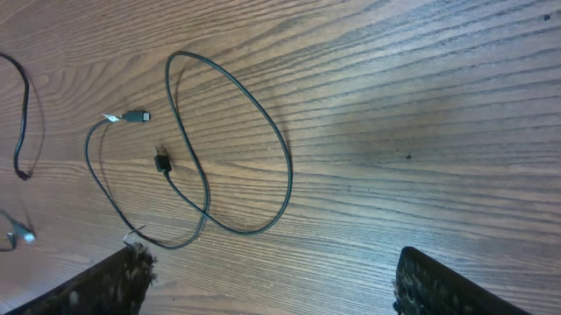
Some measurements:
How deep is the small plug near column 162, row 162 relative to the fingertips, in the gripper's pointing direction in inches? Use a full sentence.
To be level with the small plug near column 162, row 162, the gripper must still advance 8.1 inches.
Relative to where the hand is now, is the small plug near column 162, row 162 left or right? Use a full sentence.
The small plug near column 162, row 162 is positioned to the gripper's left.
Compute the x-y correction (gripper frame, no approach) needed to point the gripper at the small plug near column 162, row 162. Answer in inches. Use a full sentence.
To center the small plug near column 162, row 162 on the tool axis, the gripper moves 5.0 inches left and 2.5 inches down.
